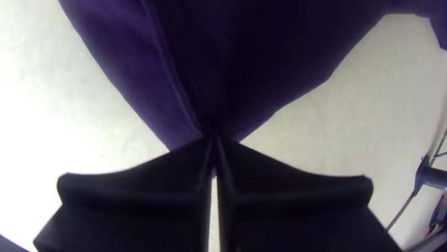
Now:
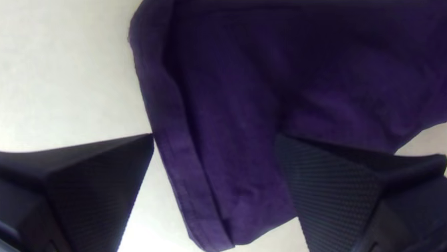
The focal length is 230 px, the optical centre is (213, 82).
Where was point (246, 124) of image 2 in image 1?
out of view
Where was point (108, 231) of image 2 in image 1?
on the gripper
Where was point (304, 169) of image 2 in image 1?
on the gripper
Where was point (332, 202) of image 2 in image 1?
on the gripper
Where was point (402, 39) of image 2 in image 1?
out of view
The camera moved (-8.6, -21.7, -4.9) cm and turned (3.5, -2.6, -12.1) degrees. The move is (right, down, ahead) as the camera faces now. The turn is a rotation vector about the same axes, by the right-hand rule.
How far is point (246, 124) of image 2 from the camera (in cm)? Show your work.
Same point in image 1: out of view, so can't triangulate
Estimated depth ≈ 12.5 cm
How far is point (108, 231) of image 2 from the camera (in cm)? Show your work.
Same point in image 1: it moves with the camera, so can't triangulate
Estimated depth ≈ 6.6 cm
